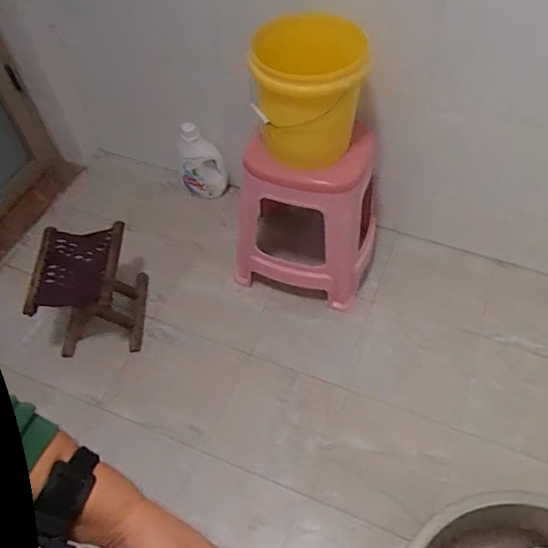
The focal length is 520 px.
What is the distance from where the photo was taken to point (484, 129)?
4.516 ft

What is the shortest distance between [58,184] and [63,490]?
1480mm

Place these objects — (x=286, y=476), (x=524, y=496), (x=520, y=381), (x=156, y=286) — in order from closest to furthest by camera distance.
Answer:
(x=524, y=496), (x=286, y=476), (x=520, y=381), (x=156, y=286)

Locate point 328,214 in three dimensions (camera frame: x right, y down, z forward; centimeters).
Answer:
(13.3, -14.6, 126.1)

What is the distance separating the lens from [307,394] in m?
1.346

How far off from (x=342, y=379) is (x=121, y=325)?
61.3cm

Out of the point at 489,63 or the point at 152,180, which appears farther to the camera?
the point at 152,180

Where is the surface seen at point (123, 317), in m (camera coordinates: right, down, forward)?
(-0.408, 0.119, 1.397)

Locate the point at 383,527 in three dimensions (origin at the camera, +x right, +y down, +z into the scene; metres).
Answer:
(0.246, 0.568, 1.158)

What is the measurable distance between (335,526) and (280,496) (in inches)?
5.47

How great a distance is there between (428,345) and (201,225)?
0.789 m

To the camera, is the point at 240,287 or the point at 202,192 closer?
the point at 240,287

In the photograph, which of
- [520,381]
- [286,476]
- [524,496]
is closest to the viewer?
[524,496]

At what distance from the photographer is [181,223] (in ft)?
5.461

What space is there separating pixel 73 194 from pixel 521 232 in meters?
1.370

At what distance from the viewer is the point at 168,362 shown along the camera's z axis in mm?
1410

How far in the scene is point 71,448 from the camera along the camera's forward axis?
1.415 feet

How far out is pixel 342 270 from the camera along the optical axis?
138.9 cm

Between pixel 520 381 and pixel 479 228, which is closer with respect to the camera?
pixel 520 381

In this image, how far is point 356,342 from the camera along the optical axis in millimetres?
1423

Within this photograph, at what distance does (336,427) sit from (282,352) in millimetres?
244

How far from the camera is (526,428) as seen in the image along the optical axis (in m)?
1.299

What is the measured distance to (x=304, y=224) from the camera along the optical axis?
60.50 inches
